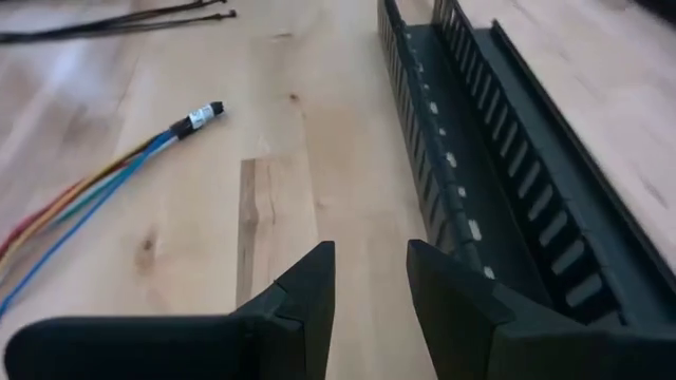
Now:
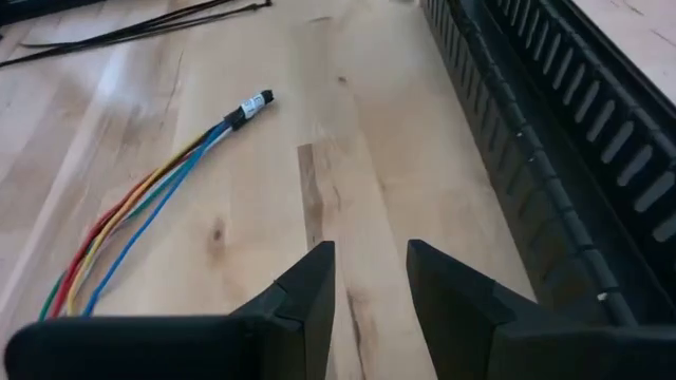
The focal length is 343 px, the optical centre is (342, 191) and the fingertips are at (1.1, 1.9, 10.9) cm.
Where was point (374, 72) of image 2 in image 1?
[326, 92]
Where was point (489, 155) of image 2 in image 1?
[419, 182]
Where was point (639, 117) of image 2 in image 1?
[542, 159]
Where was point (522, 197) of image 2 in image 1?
[438, 226]
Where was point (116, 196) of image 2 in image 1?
[47, 197]
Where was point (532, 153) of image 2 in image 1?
[445, 187]
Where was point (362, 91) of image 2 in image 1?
[313, 110]
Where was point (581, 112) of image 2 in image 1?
[505, 147]
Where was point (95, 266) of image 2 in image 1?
[10, 272]
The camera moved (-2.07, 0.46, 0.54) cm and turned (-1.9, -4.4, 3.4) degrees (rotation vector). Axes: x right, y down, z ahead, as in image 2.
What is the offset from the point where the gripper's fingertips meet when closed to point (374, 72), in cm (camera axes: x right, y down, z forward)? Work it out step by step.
In image 1: (326, 92)
Lens distortion: small
Without the rotation = (326, 92) rotated by (1.9, 4.4, -3.4) degrees = (346, 80)
Parallax in x = 346 - 374 = -28 px
Pixels from centre = 346 - 342 = 4 px
Depth = (focal length * move right - pixels from centre * move ahead) / parallax = (343 * (-2.07) - 4 * 0.54) / (-28) = (-710.01 - 2.16) / (-28) = -712.17 / (-28) = 25.4 cm
Right of the camera = (x - centre x) * depth / focal length = (374 - 342) * 25.4 / 343 = 2.4 cm
Down from the camera = (y - centre y) * depth / focal length = (72 - 191) * 25.4 / 343 = -8.8 cm
From the fingertips = (right, down, depth) - fingertips = (2.4, -8.8, 25.4) - (1.1, 1.9, 10.9) = (1.3, -10.7, 14.5) cm
Between the fingers? no
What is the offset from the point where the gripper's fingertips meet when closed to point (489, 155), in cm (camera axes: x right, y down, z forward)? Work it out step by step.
In image 1: (419, 182)
Lens distortion: small
Without the rotation = (419, 182) rotated by (1.9, 4.4, -3.4) degrees = (446, 165)
Parallax in x = 446 - 489 = -43 px
Pixels from centre = 446 - 342 = 104 px
Depth = (focal length * move right - pixels from centre * move ahead) / parallax = (343 * (-2.07) - 104 * 0.54) / (-43) = (-710.01 - 56.16) / (-43) = -766.17 / (-43) = 17.8 cm
Right of the camera = (x - centre x) * depth / focal length = (489 - 342) * 17.8 / 343 = 7.6 cm
Down from the camera = (y - centre y) * depth / focal length = (155 - 191) * 17.8 / 343 = -1.9 cm
From the fingertips = (right, down, depth) - fingertips = (7.6, -1.9, 17.8) - (1.1, 1.9, 10.9) = (6.5, -3.8, 6.9) cm
Between the fingers? no
